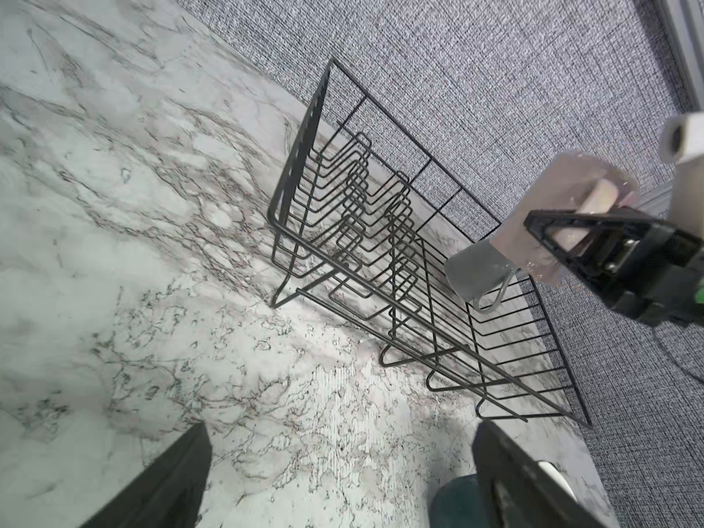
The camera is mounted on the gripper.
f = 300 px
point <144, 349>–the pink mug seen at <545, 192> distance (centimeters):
39.0
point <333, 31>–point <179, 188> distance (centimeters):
41.6
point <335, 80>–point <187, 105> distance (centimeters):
32.1
